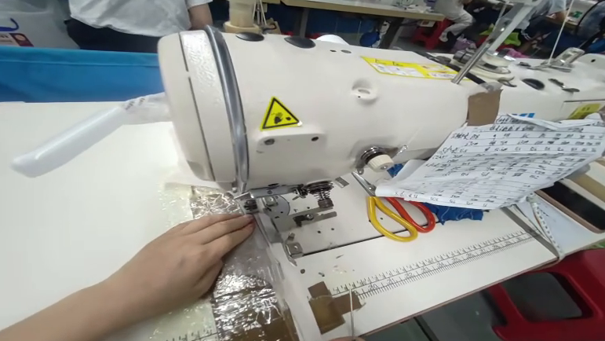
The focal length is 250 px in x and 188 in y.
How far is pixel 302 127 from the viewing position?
0.132 meters

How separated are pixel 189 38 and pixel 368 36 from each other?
1.982m

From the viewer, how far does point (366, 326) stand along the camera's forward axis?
23.0 centimetres

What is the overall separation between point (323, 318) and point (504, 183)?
0.269 metres

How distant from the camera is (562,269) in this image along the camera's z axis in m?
0.745

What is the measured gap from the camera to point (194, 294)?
207 millimetres

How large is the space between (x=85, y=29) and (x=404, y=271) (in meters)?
1.267

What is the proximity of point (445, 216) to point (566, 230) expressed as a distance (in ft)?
0.675

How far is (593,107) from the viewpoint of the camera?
0.216 meters

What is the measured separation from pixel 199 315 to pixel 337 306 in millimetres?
135

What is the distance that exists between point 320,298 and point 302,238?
86 mm

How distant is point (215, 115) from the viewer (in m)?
0.117

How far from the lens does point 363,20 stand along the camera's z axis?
184.5 centimetres

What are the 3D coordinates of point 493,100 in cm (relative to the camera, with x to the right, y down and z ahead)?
(13.2, -6.3, 17.1)

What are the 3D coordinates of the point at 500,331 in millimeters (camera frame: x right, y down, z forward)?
(773, 835, 892)

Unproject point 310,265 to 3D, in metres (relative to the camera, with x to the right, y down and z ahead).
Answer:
(0.010, 0.145, 0.275)

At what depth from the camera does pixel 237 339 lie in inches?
8.38

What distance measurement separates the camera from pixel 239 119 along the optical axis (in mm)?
120
